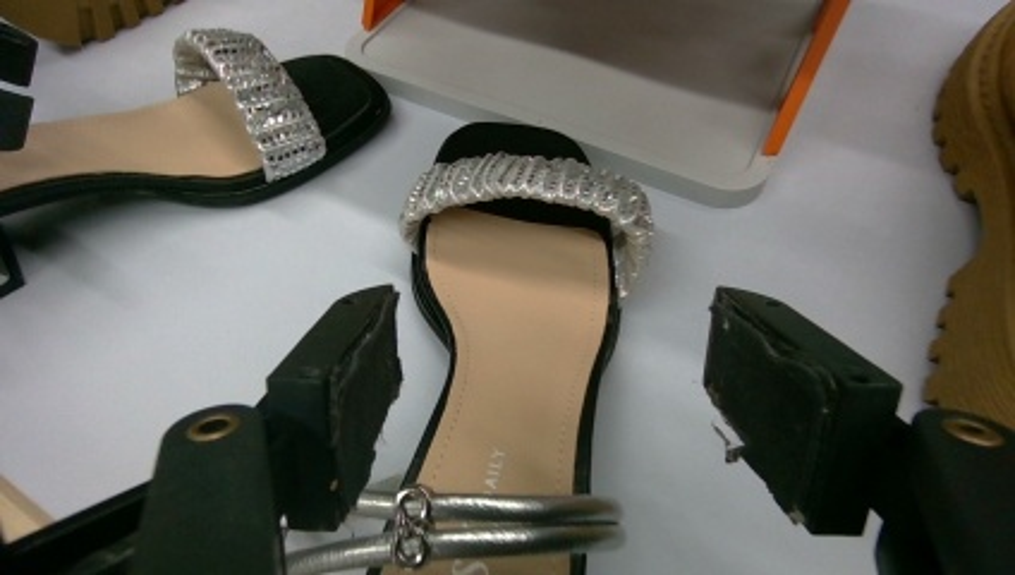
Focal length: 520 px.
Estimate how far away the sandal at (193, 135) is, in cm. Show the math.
True size ≈ 8.1 cm
Edge pixels: (189, 33), (196, 203)
Apparent size = √((196 - 189)² + (203 - 33)²) = 170 px
Depth = focal length × true size / apparent size = 520 × 8.1 / 170 = 24.8 cm
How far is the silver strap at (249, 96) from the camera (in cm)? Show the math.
True size ≈ 8.6 cm
Edge pixels: (186, 34), (314, 160)
Apparent size = √((314 - 186)² + (160 - 34)²) = 180 px
Depth = focal length × true size / apparent size = 520 × 8.6 / 180 = 24.8 cm
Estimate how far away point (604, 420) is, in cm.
19.0
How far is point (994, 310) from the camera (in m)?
0.170
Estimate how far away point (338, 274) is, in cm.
22.8
